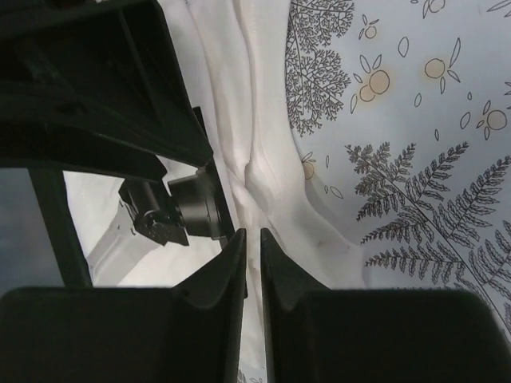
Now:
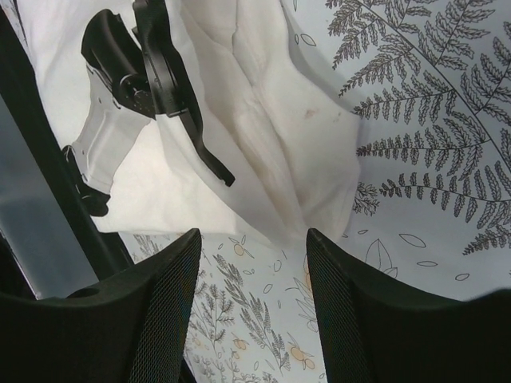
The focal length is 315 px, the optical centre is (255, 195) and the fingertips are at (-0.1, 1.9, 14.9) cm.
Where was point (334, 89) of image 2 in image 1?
[356, 236]
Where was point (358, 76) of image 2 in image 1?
[379, 231]
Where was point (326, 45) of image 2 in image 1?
[352, 200]
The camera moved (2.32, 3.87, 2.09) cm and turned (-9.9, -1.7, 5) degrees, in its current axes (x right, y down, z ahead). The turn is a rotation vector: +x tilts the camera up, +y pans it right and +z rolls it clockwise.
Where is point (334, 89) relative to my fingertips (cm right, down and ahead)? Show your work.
Match in image 1: (356, 236)
Lens distortion: small
Without the rotation = (356, 236) rotated by (9.9, 1.7, -5) degrees = (367, 172)
Disparity in y = 172 − 89 = 83 px
Pixels from centre = 172 − 195 = -23 px
Depth = (focal length × move down − pixels from centre × move ahead) ÷ disparity = (315 × 3.87 − (-23) × 2.09) ÷ 83 = (1219.05 − (-48.07)) ÷ 83 = 1267.12 ÷ 83 = 15.3 cm
Right of the camera = (x − centre x) × depth ÷ focal length = (334 − 255) × 15.3 ÷ 315 = 3.8 cm
Down from the camera = (y − centre y) × depth ÷ focal length = (89 − 195) × 15.3 ÷ 315 = -5.1 cm
From the fingertips = (right, down, depth) − fingertips = (3.8, -5.1, 15.3) − (-0.1, 1.9, 14.9) = (3.9, -7.0, 0.4) cm
Between the fingers? no
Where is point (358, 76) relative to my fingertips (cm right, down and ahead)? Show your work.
Match in image 1: (379, 231)
Lens distortion: small
Without the rotation = (379, 231) rotated by (9.9, 1.7, -5) degrees = (390, 165)
Disparity in y = 165 − 76 = 89 px
Pixels from centre = 165 − 195 = -30 px
Depth = (focal length × move down − pixels from centre × move ahead) ÷ disparity = (315 × 3.87 − (-30) × 2.09) ÷ 89 = (1219.05 − (-62.7)) ÷ 89 = 1281.75 ÷ 89 = 14.4 cm
Right of the camera = (x − centre x) × depth ÷ focal length = (358 − 255) × 14.4 ÷ 315 = 4.7 cm
Down from the camera = (y − centre y) × depth ÷ focal length = (76 − 195) × 14.4 ÷ 315 = -5.4 cm
From the fingertips = (right, down, depth) − fingertips = (4.7, -5.4, 14.4) − (-0.1, 1.9, 14.9) = (4.8, -7.3, -0.5) cm
Between the fingers? no
